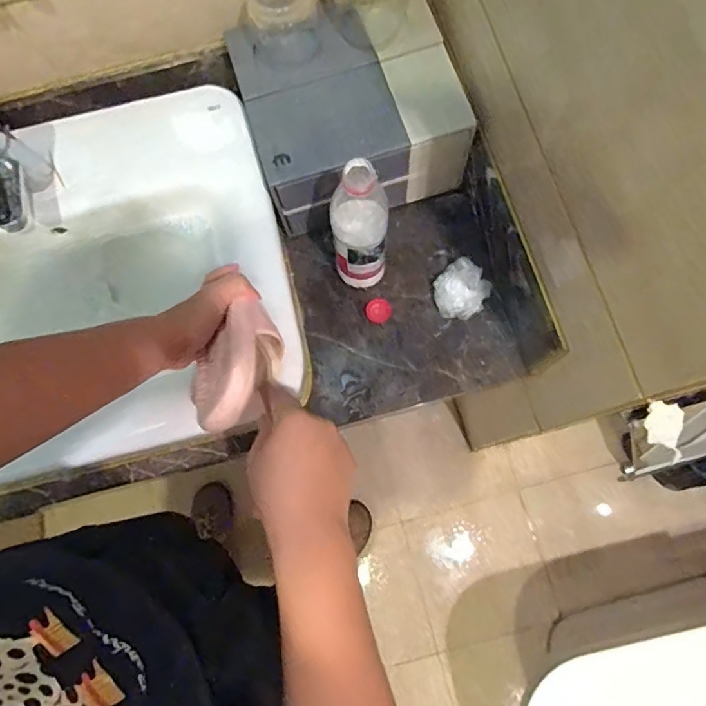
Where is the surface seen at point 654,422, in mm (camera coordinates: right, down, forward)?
(335, 78, 574)

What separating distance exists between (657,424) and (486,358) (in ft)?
0.661

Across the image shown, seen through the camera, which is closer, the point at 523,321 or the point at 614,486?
the point at 523,321

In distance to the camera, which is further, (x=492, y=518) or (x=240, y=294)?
(x=492, y=518)

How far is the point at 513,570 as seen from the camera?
1234 millimetres

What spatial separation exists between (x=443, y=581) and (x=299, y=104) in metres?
1.064

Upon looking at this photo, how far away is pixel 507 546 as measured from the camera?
4.094ft

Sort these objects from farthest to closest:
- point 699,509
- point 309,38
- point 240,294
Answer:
point 699,509, point 309,38, point 240,294

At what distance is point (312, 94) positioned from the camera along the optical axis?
61.7cm

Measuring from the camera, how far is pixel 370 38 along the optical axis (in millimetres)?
611

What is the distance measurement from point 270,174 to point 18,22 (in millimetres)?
336

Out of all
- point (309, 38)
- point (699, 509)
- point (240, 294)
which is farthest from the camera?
point (699, 509)

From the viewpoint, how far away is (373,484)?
129.5 cm

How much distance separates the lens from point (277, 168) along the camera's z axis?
0.593m

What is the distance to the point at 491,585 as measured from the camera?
4.030 ft

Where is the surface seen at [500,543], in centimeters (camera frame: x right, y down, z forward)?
(35.7, 46.3, 125.1)

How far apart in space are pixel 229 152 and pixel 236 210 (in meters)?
0.077

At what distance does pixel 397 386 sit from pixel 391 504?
28.08 inches

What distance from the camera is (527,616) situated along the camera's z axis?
122.5 centimetres

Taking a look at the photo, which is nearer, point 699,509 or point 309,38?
point 309,38

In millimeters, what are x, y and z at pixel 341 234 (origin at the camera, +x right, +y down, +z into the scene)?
(-12, -129, 560)

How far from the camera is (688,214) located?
2.137ft

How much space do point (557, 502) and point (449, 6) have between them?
1087mm
